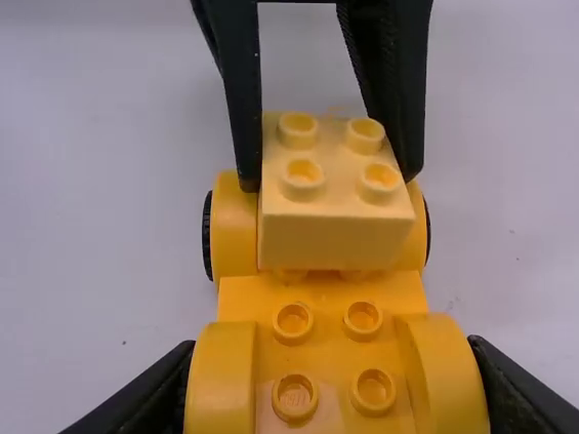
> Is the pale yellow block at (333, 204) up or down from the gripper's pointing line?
up
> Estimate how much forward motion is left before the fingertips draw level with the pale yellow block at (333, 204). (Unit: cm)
0.7
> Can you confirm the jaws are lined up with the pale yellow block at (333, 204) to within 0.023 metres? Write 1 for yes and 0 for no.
0
